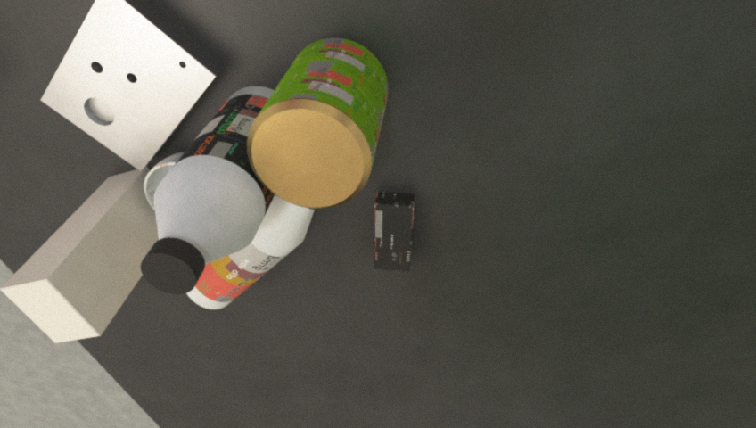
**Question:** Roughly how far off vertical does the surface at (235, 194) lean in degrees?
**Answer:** 29°

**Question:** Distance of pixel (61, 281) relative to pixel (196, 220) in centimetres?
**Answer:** 13.6 cm

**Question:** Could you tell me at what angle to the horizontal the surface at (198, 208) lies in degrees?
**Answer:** 61°

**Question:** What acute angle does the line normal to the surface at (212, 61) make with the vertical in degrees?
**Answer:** 90°

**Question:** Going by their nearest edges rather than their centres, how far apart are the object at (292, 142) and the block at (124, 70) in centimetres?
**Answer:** 4.8 cm

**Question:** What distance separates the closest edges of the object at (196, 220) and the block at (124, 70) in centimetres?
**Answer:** 1.6 cm

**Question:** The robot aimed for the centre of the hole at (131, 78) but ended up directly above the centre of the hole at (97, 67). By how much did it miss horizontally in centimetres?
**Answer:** 2.5 cm

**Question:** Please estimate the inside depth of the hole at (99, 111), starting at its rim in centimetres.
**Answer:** 0.7 cm

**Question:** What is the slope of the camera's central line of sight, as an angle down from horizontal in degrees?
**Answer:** 53°

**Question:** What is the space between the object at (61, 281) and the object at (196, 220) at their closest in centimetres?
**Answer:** 8.8 cm

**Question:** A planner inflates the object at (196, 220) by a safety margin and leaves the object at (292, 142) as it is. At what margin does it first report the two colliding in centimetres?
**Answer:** 0.4 cm

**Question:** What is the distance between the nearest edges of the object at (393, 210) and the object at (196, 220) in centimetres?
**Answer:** 7.6 cm

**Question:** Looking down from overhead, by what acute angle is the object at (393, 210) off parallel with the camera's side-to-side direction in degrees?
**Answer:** 89°

